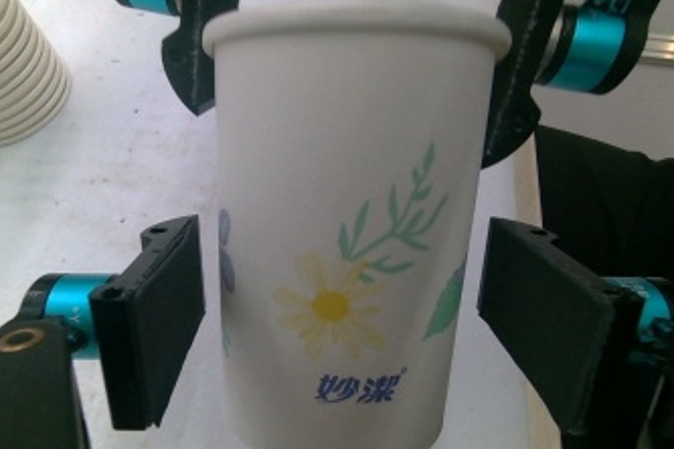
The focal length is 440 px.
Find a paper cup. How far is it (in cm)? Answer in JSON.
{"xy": [355, 75], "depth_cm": 5.8}
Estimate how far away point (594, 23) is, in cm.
8.5
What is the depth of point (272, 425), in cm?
8.9
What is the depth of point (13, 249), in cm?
20.8
